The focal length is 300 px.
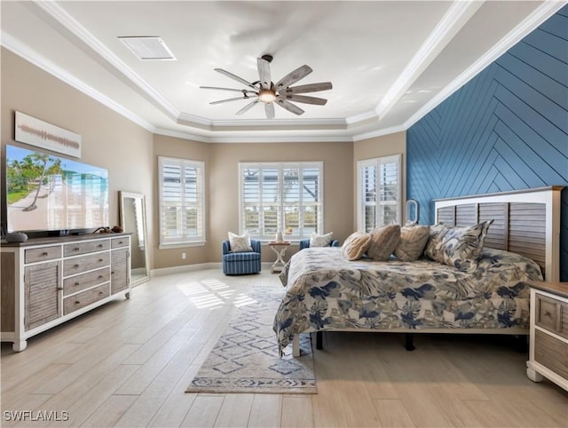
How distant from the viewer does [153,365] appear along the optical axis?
93.9 inches

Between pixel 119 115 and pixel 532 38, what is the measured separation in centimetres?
535

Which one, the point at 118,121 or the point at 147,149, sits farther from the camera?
the point at 147,149

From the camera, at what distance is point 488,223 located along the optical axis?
2730 millimetres

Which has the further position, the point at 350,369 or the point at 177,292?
the point at 177,292

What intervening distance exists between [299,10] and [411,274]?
2.59 meters

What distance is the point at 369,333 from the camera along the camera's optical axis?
301 centimetres

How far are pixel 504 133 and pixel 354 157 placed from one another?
144 inches

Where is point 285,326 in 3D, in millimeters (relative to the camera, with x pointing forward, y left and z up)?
(2424, -11, -905)

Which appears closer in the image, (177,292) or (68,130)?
(68,130)

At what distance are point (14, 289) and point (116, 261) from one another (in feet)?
4.92

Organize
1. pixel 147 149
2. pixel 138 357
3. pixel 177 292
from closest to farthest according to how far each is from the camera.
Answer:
pixel 138 357
pixel 177 292
pixel 147 149

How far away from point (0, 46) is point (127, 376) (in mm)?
3241

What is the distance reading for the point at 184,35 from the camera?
3.13 meters

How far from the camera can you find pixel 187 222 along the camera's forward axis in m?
6.38

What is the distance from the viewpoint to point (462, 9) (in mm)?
2590

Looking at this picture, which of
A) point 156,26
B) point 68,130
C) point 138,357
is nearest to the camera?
point 138,357

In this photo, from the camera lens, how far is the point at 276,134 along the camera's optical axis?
255 inches

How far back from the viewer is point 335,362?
2.43 m

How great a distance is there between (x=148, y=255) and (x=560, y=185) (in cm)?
585

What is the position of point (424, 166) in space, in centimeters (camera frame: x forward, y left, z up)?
(489, -229, 77)

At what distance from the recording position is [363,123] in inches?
227

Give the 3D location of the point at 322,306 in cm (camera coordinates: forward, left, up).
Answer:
(249, -32, -77)
